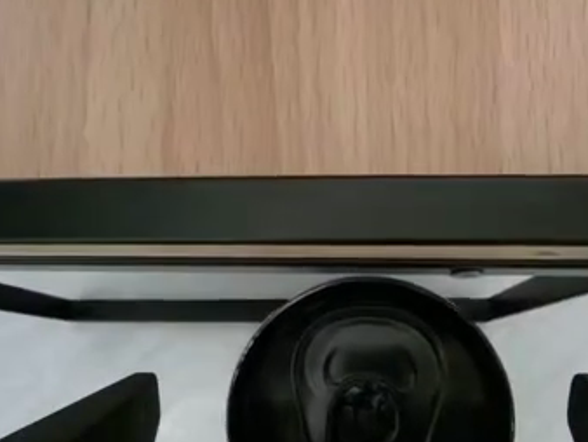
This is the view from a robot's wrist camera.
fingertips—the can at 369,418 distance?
About 0.5 cm.
